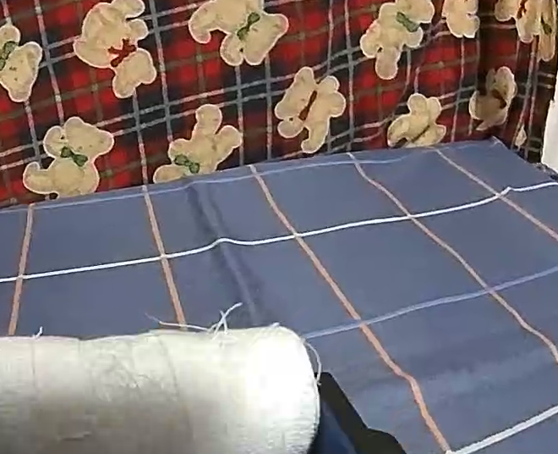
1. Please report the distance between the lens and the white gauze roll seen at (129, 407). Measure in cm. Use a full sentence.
The camera is separated from the white gauze roll seen at (129, 407) by 9.0 cm.
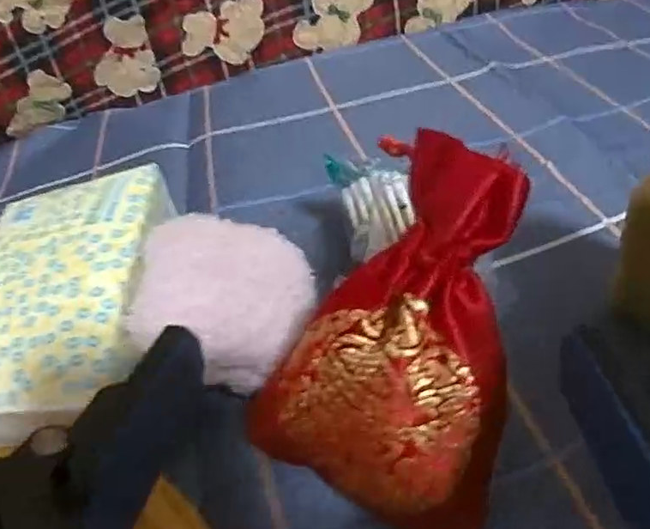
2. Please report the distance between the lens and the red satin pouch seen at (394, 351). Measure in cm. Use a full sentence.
The camera is separated from the red satin pouch seen at (394, 351) by 12.9 cm.
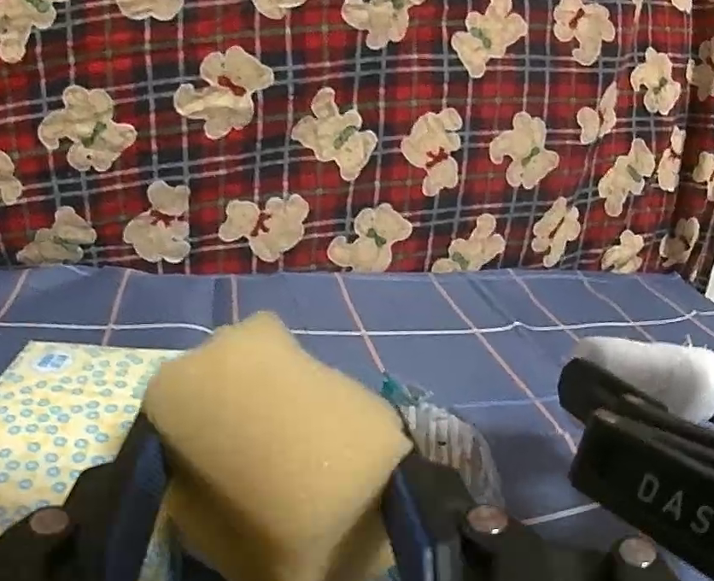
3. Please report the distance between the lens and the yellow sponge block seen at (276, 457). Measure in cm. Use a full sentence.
The camera is separated from the yellow sponge block seen at (276, 457) by 9.6 cm.
